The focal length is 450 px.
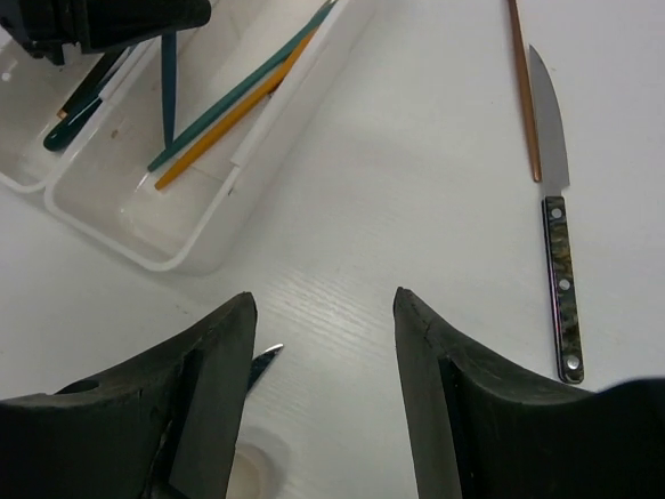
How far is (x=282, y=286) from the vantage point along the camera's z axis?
29.3 centimetres

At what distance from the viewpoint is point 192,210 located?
0.309m

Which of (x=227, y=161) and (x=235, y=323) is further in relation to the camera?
(x=227, y=161)

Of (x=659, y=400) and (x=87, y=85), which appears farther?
(x=87, y=85)

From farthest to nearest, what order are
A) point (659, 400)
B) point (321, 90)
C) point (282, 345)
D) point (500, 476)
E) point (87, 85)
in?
point (87, 85)
point (321, 90)
point (282, 345)
point (500, 476)
point (659, 400)

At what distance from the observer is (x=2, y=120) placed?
0.304m

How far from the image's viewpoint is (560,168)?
29.4 cm

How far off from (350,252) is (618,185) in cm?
18.1

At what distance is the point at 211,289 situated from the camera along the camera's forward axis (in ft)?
0.973

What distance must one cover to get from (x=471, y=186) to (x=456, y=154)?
25 mm

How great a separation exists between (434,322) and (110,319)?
0.254 m

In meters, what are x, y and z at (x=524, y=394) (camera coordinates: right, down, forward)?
(0.029, 0.022, 0.067)

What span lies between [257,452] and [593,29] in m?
0.374

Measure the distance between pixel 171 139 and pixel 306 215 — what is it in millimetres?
107

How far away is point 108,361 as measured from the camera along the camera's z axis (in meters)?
0.290

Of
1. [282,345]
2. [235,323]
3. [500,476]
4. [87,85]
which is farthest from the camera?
[87,85]

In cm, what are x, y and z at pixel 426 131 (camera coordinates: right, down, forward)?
(6.6, -8.3, 31.4)

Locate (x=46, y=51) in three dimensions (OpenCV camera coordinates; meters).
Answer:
(-0.110, -0.076, 0.172)

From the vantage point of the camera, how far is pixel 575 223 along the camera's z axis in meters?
0.285

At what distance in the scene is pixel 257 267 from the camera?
29.8cm

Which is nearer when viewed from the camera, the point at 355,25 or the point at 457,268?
the point at 457,268

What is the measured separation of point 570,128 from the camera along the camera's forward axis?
0.997ft

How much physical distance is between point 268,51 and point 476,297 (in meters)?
0.234
